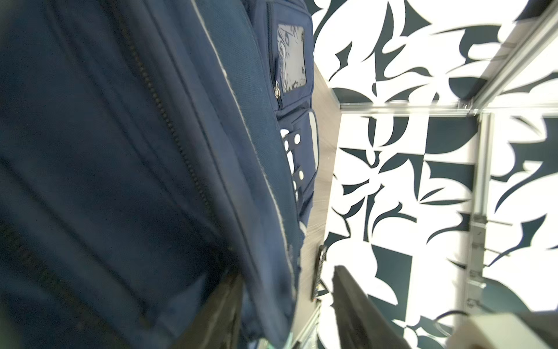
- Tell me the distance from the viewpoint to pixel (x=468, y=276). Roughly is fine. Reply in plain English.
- Measured from the camera, pixel (x=468, y=276) is 0.58 m away.
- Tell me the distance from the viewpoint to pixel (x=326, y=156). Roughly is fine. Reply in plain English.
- Measured from the camera, pixel (x=326, y=156) is 0.69 m away.
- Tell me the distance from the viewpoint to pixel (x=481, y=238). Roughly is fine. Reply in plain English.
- Measured from the camera, pixel (x=481, y=238) is 0.57 m away.
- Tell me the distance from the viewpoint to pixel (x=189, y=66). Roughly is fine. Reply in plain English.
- Measured from the camera, pixel (x=189, y=66) is 0.06 m away.
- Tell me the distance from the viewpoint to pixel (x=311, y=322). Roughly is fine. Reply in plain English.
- Measured from the camera, pixel (x=311, y=322) is 0.71 m away.
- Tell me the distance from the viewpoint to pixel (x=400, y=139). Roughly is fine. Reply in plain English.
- Measured from the camera, pixel (x=400, y=139) is 0.72 m away.
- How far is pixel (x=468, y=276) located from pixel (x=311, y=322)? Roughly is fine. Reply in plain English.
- The estimated distance from pixel (x=311, y=322) to pixel (x=468, y=276) is 0.52 m.
